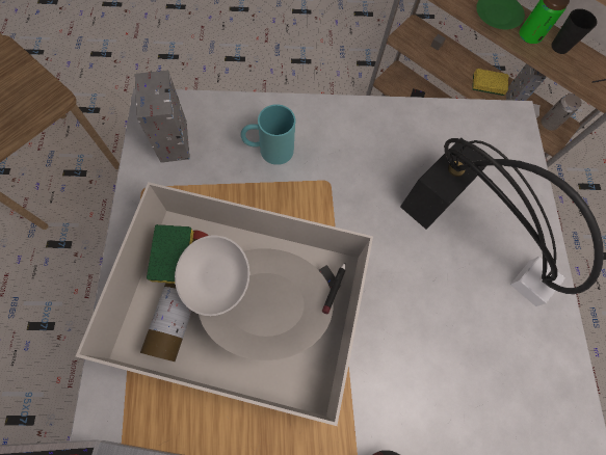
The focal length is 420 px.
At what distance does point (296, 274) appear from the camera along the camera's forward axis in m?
0.76

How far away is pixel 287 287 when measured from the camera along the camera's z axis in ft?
2.43

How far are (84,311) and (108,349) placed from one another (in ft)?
3.32

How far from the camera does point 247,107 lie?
93.0 cm

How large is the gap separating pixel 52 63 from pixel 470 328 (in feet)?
7.10

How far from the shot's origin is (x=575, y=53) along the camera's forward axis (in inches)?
48.07

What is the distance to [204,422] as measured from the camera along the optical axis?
702mm

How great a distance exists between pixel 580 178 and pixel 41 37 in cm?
264.3

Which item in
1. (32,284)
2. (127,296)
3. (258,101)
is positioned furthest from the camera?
(32,284)

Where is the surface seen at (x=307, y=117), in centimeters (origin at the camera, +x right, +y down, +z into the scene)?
(0.9, -24.4, 92.8)

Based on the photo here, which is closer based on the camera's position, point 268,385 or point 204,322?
point 204,322

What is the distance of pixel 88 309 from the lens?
1.59m

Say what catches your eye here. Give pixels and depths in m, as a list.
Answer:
- marker [334, 290]: 0.708 m
- mug [274, 125]: 0.865 m
- sponge [167, 251]: 0.702 m
- bowl [212, 275]: 0.696 m

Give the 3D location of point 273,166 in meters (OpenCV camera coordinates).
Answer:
(-0.062, -0.129, 0.881)

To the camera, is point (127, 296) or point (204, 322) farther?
point (127, 296)

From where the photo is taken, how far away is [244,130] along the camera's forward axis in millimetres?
811

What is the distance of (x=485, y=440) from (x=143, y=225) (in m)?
0.70

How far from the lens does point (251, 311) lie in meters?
0.70
